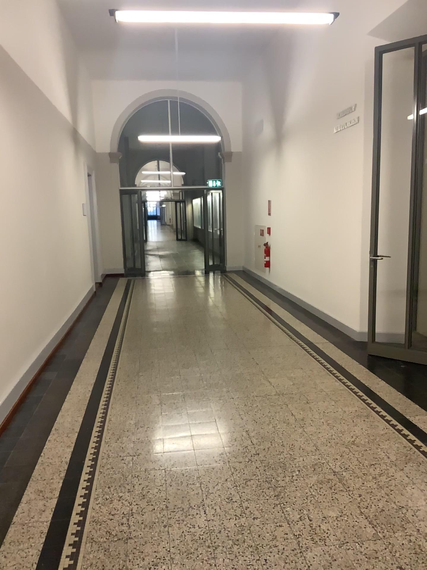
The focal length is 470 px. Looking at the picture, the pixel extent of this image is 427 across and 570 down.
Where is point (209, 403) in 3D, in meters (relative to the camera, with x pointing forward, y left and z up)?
(3.87, 0.03, -1.01)

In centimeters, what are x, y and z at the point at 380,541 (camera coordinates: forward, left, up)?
(225, -79, -124)

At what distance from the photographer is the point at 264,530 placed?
92.0 inches

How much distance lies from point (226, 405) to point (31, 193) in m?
2.75

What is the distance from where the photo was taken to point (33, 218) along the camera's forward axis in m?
4.67

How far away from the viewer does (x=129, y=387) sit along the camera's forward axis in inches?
166

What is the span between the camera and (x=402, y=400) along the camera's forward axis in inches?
148

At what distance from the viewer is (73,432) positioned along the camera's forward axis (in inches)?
134

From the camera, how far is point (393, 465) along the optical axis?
288 cm

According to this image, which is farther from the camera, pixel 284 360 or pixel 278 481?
pixel 284 360

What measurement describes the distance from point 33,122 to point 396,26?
369 centimetres

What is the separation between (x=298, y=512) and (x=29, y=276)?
10.4 ft

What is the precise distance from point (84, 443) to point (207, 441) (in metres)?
0.83

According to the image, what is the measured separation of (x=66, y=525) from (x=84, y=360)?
2.62 metres

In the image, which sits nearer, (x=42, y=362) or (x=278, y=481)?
(x=278, y=481)

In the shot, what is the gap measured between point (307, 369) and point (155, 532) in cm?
257

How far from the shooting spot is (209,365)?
15.7 ft

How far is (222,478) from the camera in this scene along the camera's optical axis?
2.77 metres

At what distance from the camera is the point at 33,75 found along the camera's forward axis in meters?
4.78

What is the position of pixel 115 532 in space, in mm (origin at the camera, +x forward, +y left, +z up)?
(2344, 479, -1250)

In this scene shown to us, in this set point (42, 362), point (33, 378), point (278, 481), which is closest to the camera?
point (278, 481)

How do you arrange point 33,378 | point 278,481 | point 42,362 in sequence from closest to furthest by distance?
1. point 278,481
2. point 33,378
3. point 42,362
